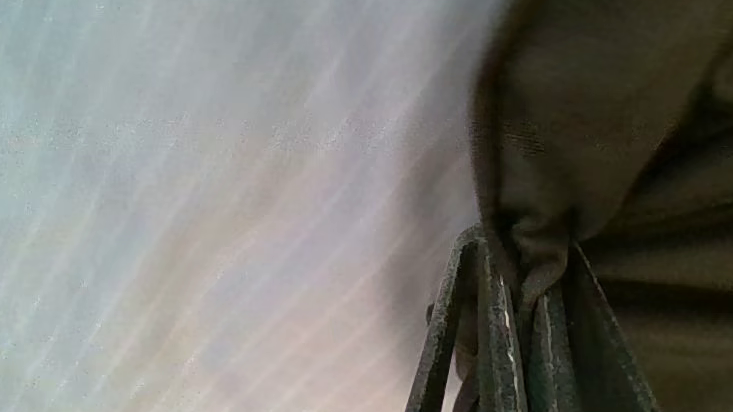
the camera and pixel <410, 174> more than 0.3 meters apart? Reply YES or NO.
NO.
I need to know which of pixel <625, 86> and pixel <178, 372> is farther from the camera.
Pixel <178, 372>.
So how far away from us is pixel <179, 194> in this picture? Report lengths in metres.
Approx. 0.129 meters.
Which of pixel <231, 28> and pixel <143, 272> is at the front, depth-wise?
Pixel <231, 28>.
